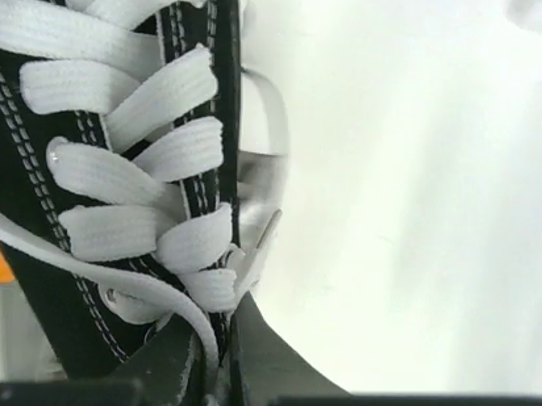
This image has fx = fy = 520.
Camera-wise, the surface at [105, 273] or the surface at [407, 230], which is closer?
surface at [105, 273]
how far is the surface at [12, 331] from the surface at [201, 203] in real life
In cm, please.
23.8
Between the surface at [450, 315] and the surface at [407, 230], what's the distance (cm)?
9.7
Checking: how far is the surface at [507, 306] from my camera right now (cm)?
49.4
Tell me how far into the scene the surface at [111, 231] sits, measured from the camera. In cm, please.
11.5
Distance of the surface at [201, 203] from the lens (cm)?
11.6
Is the surface at [12, 331] more distant from the camera than 10 centimetres? Return a boolean.
True
Quick one: depth of the surface at [450, 315] (cm)?
46.9
